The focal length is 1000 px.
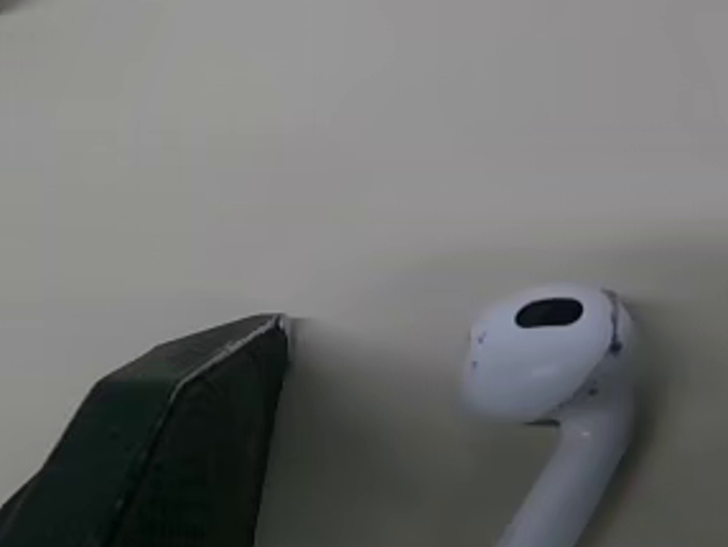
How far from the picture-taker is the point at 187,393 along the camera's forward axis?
7.8cm

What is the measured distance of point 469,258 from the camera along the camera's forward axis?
10.1 cm

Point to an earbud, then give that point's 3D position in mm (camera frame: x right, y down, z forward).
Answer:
(548, 395), at (17, 11, 90)

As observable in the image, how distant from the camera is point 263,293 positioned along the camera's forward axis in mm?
106

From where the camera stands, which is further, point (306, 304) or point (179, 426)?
point (306, 304)

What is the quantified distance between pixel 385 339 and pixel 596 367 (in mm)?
22

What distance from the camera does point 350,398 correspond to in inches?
3.96

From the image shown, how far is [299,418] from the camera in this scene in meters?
0.101

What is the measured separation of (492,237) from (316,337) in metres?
0.020

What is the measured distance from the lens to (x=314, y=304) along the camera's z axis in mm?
104

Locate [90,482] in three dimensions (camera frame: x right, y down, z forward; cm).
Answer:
(-1.8, 1.4, 7.0)

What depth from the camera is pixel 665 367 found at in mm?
95

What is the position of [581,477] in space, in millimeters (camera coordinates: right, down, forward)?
(20, 19, 90)

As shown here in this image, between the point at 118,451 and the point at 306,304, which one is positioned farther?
the point at 306,304

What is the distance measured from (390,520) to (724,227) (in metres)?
0.044

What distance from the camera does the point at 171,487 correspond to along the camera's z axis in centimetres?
7.4
